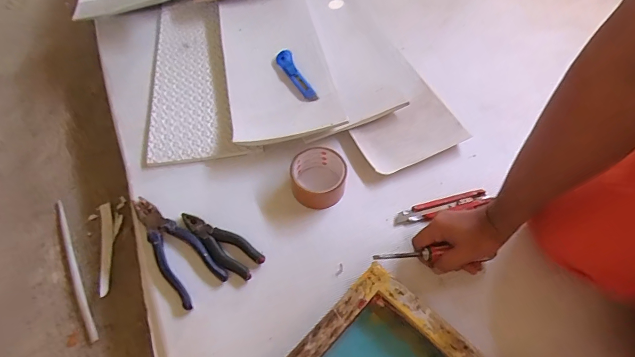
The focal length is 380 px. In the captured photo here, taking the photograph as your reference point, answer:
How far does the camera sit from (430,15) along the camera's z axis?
0.87m

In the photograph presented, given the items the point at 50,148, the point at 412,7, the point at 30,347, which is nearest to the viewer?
the point at 30,347

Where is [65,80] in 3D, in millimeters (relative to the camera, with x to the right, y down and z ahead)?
(-496, -193, 748)

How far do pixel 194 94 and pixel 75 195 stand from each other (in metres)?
0.29

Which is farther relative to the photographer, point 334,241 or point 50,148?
point 50,148

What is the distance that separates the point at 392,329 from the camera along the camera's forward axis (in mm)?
517

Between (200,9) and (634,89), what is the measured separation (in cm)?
74.7

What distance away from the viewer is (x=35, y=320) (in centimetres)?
57.6

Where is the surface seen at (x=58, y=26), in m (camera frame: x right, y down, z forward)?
(-0.495, -0.291, 0.726)

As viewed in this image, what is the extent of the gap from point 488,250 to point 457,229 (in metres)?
0.05

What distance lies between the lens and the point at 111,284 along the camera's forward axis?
597 mm

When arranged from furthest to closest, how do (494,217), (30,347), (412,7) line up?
(412,7), (30,347), (494,217)

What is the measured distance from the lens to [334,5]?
783 mm

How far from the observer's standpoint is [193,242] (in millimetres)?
559

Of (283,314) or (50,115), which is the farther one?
(50,115)

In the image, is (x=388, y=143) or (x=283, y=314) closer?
(x=283, y=314)

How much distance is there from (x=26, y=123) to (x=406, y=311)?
775mm

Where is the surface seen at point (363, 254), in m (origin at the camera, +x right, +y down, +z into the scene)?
(0.069, 0.114, 0.571)

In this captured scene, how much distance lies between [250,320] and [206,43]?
53.7cm

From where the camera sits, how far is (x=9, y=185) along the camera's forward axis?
2.208 feet

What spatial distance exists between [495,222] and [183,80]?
1.928ft

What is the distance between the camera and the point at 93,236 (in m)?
0.65

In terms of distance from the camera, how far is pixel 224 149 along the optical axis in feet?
2.12
